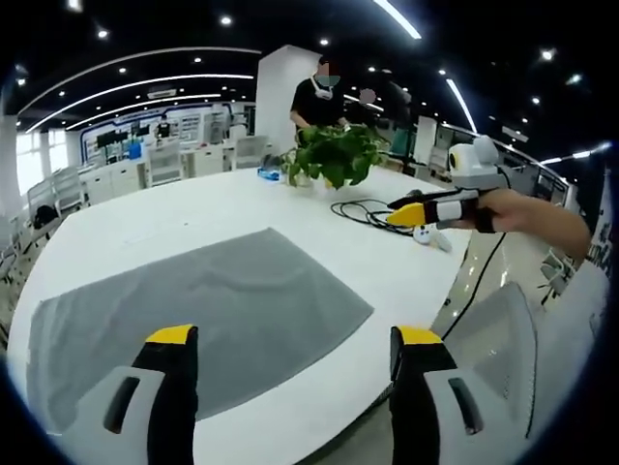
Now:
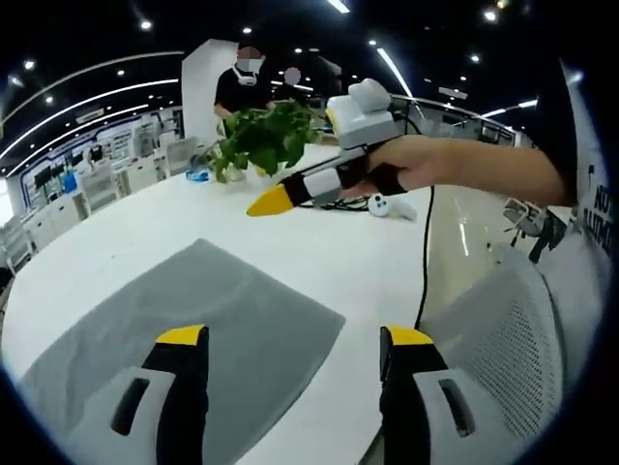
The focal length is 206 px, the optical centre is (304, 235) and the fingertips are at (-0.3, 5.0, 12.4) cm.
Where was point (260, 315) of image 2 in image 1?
[308, 295]
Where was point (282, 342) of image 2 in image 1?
[321, 316]
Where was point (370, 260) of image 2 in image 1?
[405, 274]
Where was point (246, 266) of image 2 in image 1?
[306, 257]
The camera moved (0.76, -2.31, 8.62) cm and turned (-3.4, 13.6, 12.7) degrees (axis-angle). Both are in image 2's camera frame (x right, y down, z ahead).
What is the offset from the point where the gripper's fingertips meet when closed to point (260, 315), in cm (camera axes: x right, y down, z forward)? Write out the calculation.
Match in image 1: (308, 295)
Lens distortion: too large to triangulate
Estimated depth ≈ 25.8 cm
Right of the camera ≈ -5.8 cm
Down from the camera ≈ 10.7 cm
Offset = (right, down, depth) − fingertips = (-5.8, 10.7, 25.8) − (-0.3, 5.0, 12.4) = (-5.5, 5.7, 13.4) cm
Between the fingers? no
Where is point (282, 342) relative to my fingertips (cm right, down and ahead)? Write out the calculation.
Match in image 1: (321, 316)
Lens distortion: too large to triangulate
Estimated depth ≈ 22.4 cm
Right of the camera ≈ -2.6 cm
Down from the camera ≈ 12.9 cm
Offset = (right, down, depth) − fingertips = (-2.6, 12.9, 22.4) − (-0.3, 5.0, 12.4) = (-2.3, 7.9, 10.0) cm
Between the fingers? no
